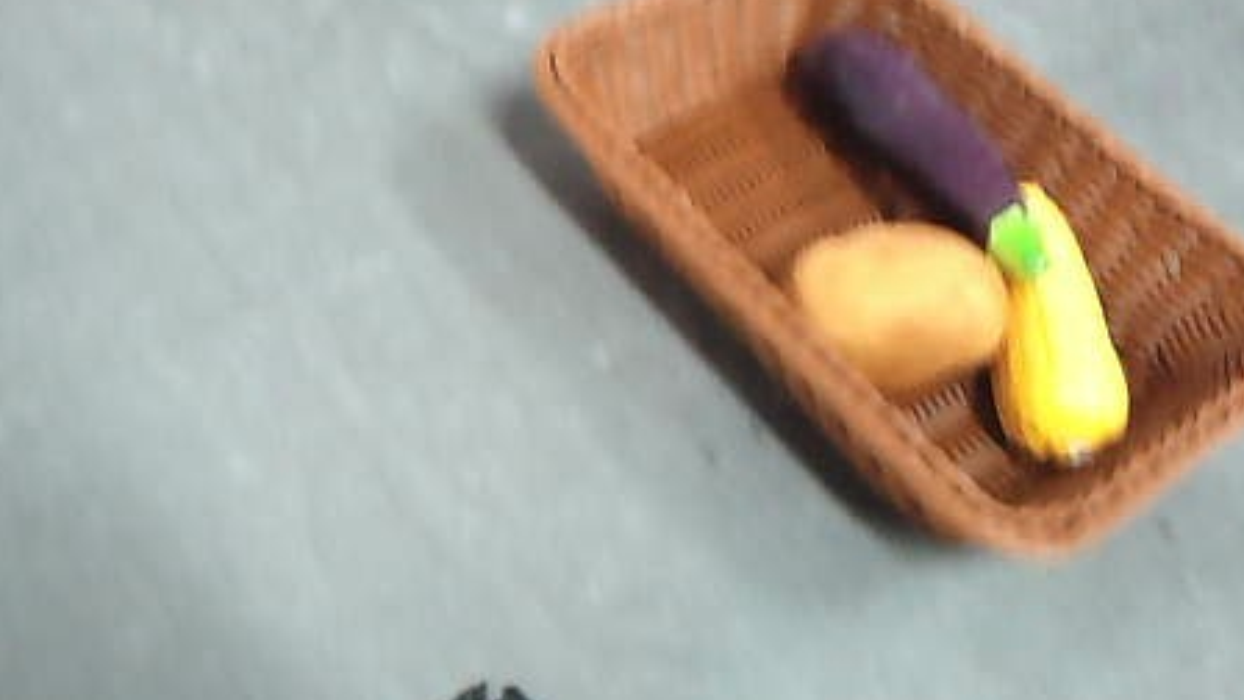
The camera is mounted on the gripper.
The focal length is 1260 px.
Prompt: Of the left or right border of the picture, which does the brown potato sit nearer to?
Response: right

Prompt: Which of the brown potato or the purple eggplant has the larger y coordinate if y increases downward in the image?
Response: the brown potato

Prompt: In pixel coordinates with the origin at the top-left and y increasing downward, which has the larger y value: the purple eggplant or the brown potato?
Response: the brown potato

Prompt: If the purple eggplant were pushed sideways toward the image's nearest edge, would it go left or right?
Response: right

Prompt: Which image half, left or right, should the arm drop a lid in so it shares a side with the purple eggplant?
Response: right

